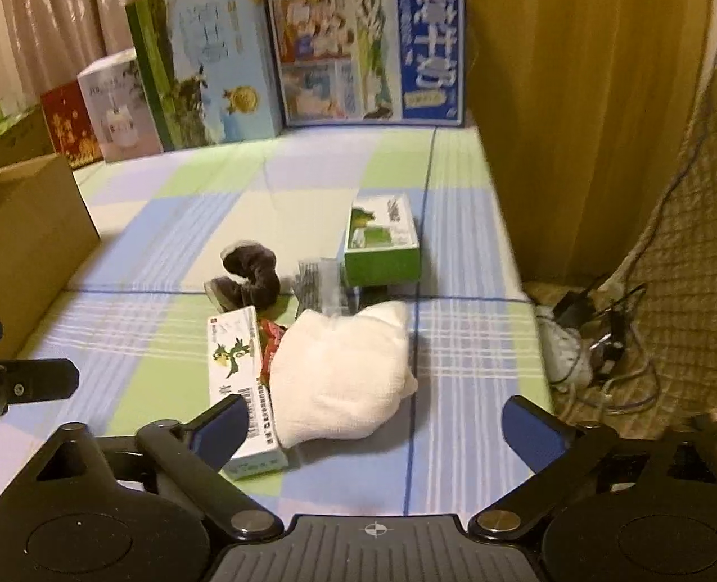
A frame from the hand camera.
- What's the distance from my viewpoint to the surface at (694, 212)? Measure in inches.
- approximately 20.9 in
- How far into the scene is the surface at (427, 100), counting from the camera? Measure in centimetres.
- approximately 56.6 cm
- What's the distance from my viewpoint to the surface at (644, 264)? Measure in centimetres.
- approximately 68.3 cm
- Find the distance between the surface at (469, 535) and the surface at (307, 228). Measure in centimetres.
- approximately 39.6 cm
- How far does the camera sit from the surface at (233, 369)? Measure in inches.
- approximately 10.8 in
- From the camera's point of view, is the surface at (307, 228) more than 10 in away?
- yes
